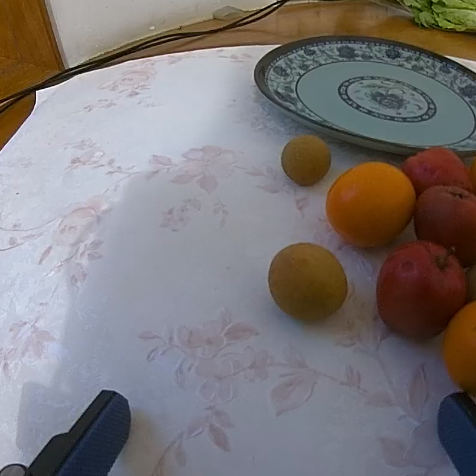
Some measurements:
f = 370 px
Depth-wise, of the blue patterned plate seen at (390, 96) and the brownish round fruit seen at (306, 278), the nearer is the brownish round fruit.
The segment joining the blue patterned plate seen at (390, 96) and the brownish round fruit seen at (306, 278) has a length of 18 centimeters.
